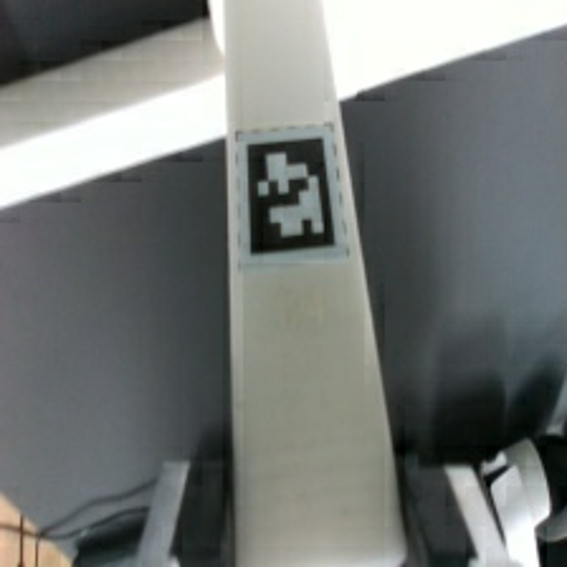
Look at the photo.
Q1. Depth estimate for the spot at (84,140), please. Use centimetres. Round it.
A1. Approximately 20 centimetres.

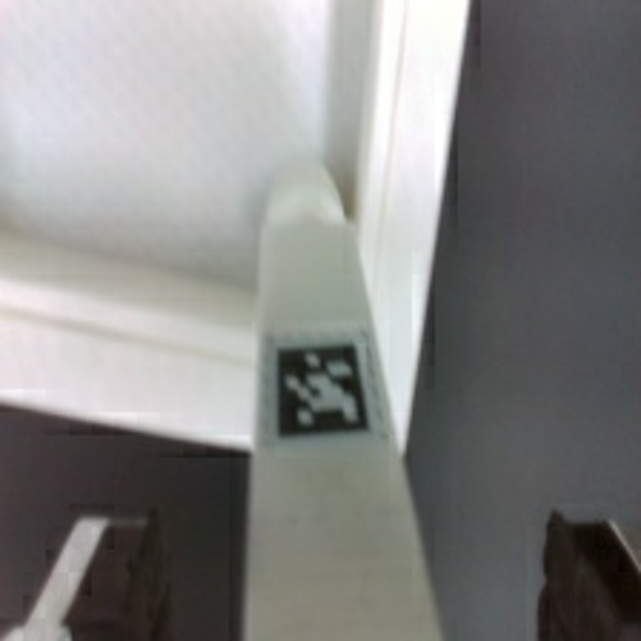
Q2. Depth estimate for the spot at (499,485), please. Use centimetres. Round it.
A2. Approximately 23 centimetres.

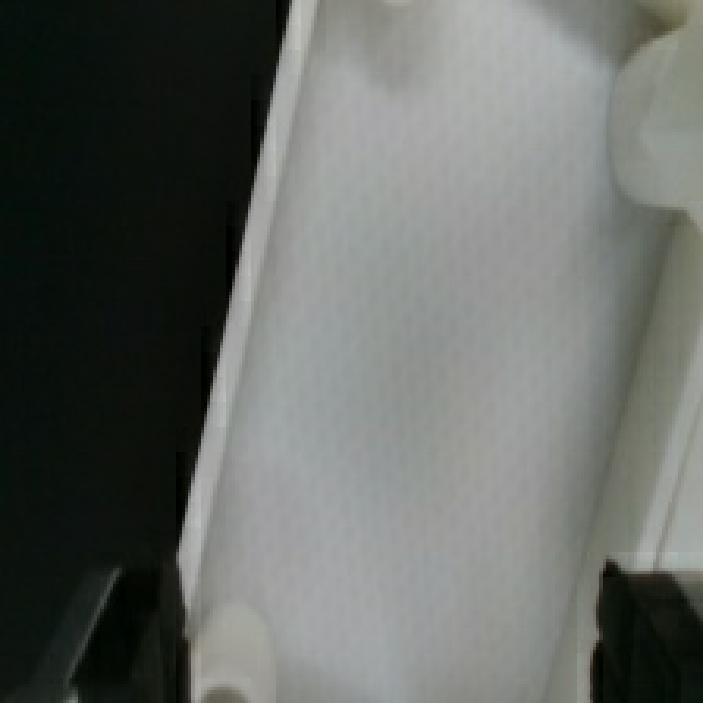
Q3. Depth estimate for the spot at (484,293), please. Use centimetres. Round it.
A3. Approximately 19 centimetres.

